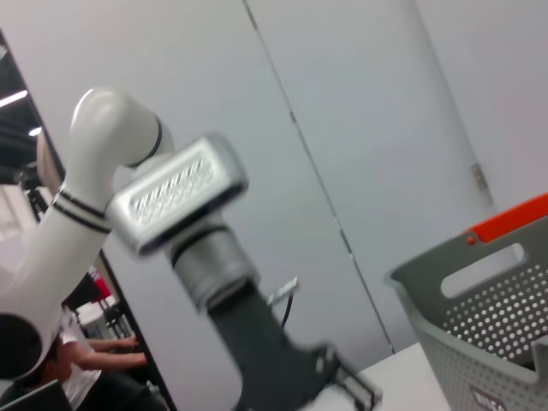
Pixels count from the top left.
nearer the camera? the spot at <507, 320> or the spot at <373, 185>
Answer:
the spot at <507, 320>
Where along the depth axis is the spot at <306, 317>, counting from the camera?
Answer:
37.9 inches
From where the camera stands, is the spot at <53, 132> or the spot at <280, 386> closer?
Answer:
the spot at <280, 386>
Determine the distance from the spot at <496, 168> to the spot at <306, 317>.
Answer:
16.5 inches
